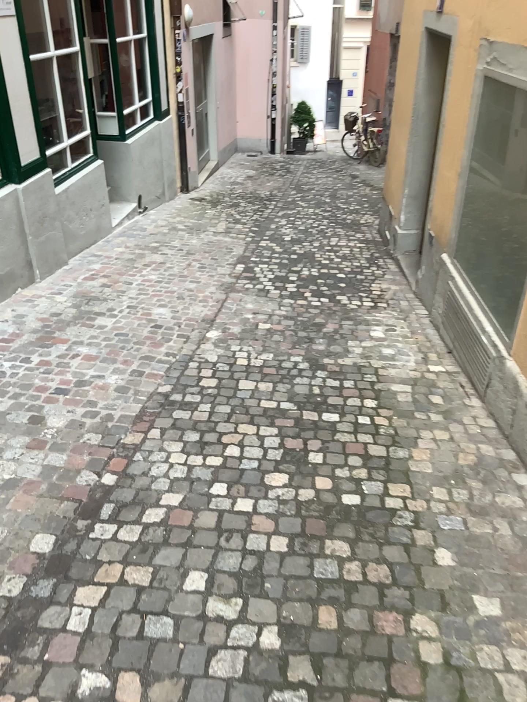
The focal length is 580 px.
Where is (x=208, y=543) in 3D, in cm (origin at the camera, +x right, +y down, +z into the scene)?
(-20, 76, 221)

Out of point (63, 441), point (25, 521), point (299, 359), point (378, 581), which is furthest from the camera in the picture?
point (299, 359)

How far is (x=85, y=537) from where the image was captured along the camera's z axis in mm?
2217

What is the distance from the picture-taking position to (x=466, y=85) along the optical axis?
375 cm

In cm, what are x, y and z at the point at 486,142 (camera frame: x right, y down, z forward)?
(127, -114, 331)

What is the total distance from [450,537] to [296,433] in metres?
0.92

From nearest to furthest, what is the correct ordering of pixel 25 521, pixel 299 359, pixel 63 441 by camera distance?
pixel 25 521 < pixel 63 441 < pixel 299 359

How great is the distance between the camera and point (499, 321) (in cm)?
316

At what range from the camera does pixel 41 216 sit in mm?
4645

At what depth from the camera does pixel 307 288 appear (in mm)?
4859

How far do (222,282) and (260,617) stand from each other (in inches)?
129

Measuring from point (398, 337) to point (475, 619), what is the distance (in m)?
2.37

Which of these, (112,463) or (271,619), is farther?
(112,463)

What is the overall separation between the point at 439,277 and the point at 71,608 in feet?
10.8

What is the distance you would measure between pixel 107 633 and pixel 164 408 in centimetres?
140

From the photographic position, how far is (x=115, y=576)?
2.05m

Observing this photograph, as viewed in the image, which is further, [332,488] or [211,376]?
[211,376]

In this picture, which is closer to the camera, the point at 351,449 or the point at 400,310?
the point at 351,449

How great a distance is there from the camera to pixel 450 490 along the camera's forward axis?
2.54 meters

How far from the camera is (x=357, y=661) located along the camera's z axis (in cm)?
177

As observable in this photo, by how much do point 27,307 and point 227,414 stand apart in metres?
2.07

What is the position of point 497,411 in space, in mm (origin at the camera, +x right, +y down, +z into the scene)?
(1246, 362, 3100)

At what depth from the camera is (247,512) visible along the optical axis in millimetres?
2375
